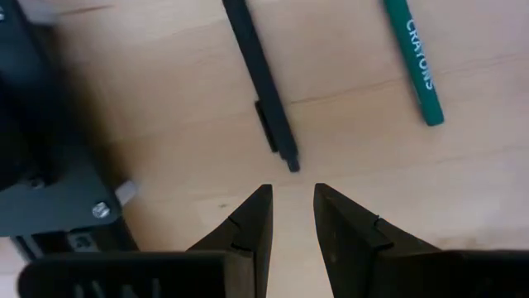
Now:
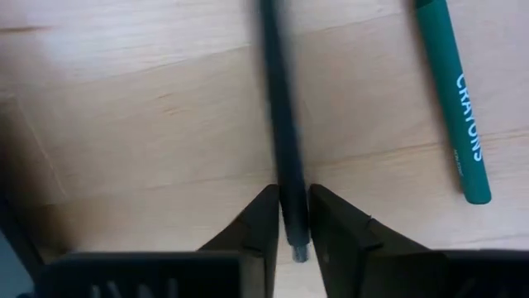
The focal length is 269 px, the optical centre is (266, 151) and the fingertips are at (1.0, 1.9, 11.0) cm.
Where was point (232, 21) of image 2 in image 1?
out of view
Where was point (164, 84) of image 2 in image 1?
[194, 43]
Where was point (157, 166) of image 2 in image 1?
[189, 108]
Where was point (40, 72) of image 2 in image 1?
[105, 39]
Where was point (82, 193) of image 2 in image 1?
[134, 133]
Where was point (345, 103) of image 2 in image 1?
[324, 52]
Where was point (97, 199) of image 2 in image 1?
[145, 138]
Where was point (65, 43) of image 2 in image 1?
[122, 16]
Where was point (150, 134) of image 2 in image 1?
[183, 83]
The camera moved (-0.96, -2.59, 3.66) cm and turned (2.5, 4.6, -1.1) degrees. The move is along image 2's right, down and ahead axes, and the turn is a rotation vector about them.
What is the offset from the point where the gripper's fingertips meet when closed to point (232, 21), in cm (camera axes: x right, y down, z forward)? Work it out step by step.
In image 1: out of view, so can't triangulate
Depth by eye ~ 9.3 cm
Right of the camera = (x - centre x) * depth / focal length = (232 - 266) * 9.3 / 269 = -1.2 cm
Down from the camera = (y - centre y) * depth / focal length = (21 - 151) * 9.3 / 269 = -4.5 cm
Offset = (right, down, depth) - fingertips = (-1.2, -4.5, 9.3) - (1.0, 1.9, 11.0) = (-2.2, -6.4, -1.7) cm
Between the fingers? no
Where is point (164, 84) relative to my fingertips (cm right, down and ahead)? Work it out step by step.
In image 1: (194, 43)
Lens distortion: small
With the camera's turn undone = (194, 43) rotated by (-2.5, -4.6, 1.1) degrees = (174, 52)
Shift in y = 52 - 84 = -32 px
Pixels from centre = 52 - 151 = -99 px
Depth = (focal length * move down - pixels from centre * move ahead) / shift = (269 * (-2.59) - (-99) * 3.66) / (-32) = (-696.71 - (-362.34)) / (-32) = -334.37 / (-32) = 10.4 cm
Right of the camera = (x - centre x) * depth / focal length = (164 - 266) * 10.4 / 269 = -3.9 cm
Down from the camera = (y - centre y) * depth / focal length = (84 - 151) * 10.4 / 269 = -2.6 cm
Offset = (right, down, depth) - fingertips = (-3.9, -2.6, 10.4) - (1.0, 1.9, 11.0) = (-4.9, -4.5, -0.6) cm
Between the fingers? no
